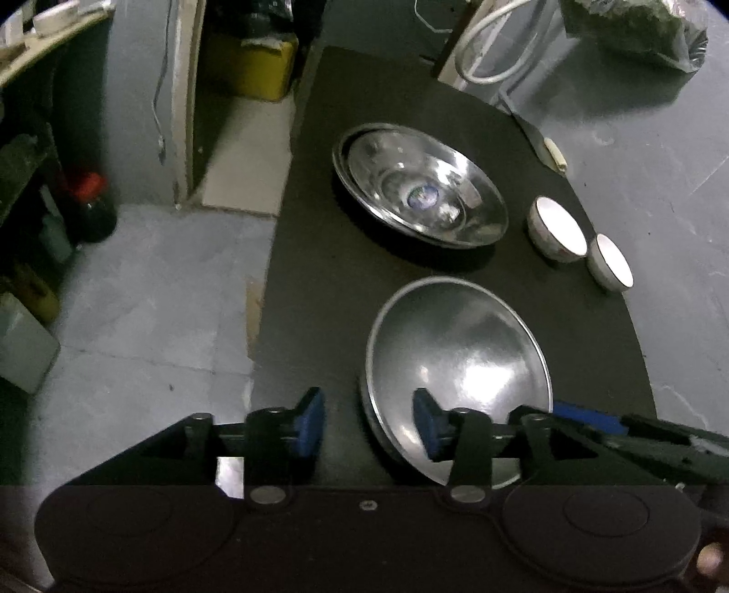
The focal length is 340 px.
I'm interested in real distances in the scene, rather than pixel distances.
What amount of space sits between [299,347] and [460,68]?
76.0 centimetres

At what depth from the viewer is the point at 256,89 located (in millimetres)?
1445

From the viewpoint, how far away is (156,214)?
3.383ft

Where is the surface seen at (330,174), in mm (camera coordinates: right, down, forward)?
(-36, -127, 295)

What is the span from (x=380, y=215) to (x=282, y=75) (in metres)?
1.676

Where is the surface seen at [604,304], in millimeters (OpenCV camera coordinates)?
(315, -10, 376)

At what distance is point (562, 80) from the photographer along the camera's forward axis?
1.718 feet

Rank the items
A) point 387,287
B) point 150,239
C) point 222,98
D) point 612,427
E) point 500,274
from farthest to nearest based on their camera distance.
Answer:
point 222,98 → point 150,239 → point 500,274 → point 387,287 → point 612,427

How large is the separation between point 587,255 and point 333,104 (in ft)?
1.270

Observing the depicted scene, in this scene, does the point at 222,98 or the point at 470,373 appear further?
the point at 222,98

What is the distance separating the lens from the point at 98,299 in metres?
0.820

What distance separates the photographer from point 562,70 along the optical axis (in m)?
0.515

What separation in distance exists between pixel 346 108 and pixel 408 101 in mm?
130

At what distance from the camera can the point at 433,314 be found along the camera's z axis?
8.12 inches

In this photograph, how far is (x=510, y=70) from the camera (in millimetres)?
619

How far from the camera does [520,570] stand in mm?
36

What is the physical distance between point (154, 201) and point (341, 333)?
3.961ft

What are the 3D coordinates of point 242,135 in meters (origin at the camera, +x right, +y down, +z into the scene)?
(-0.595, -0.823, 1.351)

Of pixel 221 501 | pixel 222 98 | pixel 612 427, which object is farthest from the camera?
pixel 222 98

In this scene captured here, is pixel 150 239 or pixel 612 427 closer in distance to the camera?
pixel 612 427

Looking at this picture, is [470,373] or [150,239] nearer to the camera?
[470,373]

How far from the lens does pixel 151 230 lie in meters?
0.997

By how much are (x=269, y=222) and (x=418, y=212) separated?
101.4 centimetres
